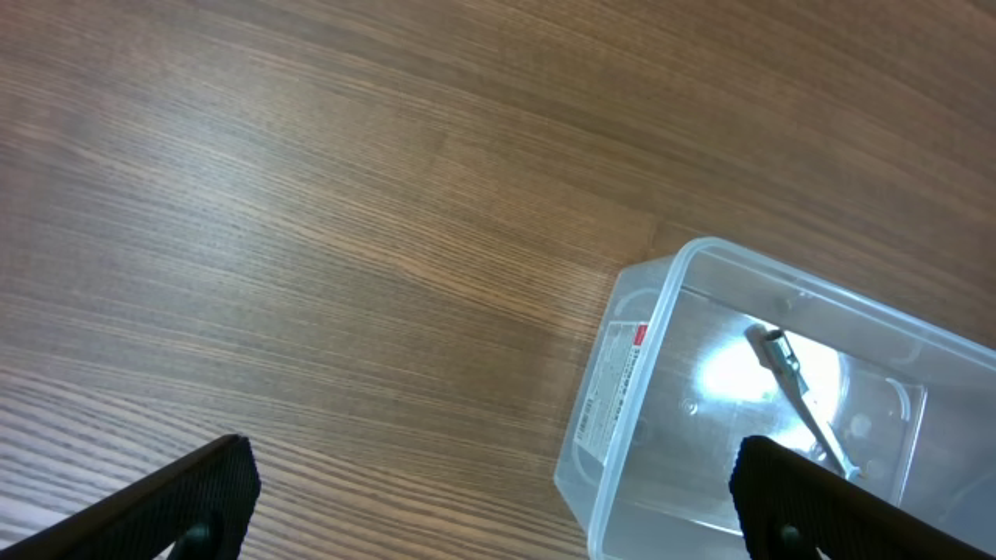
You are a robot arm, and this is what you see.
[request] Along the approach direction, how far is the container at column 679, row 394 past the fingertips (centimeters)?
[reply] Approximately 22.4 cm.
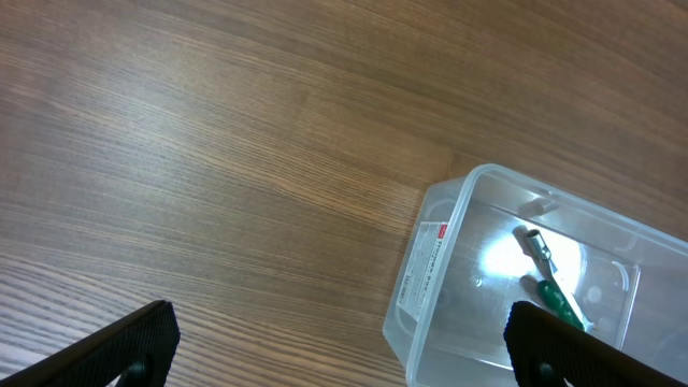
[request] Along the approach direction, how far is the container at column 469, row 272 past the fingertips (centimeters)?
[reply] Approximately 22.4 cm.
